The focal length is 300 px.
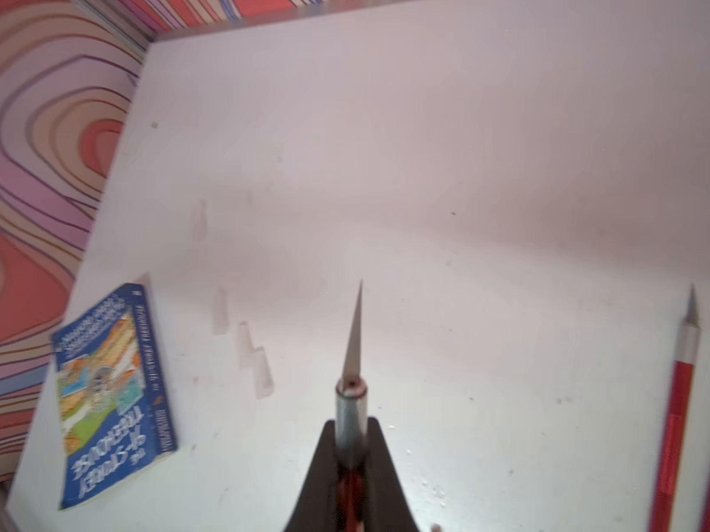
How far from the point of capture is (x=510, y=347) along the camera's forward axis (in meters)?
0.215

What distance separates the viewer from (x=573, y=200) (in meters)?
0.214

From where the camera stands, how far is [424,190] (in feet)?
0.857

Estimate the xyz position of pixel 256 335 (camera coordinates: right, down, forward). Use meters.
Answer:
(-0.102, 0.067, 0.307)

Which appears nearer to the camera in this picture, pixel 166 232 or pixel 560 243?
pixel 560 243

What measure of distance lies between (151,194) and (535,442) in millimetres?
507

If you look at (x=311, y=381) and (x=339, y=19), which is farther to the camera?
(x=339, y=19)

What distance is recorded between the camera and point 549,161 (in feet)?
0.739

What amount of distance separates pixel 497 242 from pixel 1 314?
680 mm

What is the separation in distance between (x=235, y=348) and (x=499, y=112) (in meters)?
0.324

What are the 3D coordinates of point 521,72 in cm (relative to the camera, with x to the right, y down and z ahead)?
(13.7, -14.8, 24.5)

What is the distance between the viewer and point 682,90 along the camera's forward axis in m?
0.200

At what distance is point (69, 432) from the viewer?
13.63 inches

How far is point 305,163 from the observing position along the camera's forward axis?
1.051 ft

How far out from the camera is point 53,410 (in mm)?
430

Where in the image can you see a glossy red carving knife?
(352, 350)

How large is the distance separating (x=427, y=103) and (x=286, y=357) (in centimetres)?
26.0

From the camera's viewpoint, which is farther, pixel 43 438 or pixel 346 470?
pixel 43 438
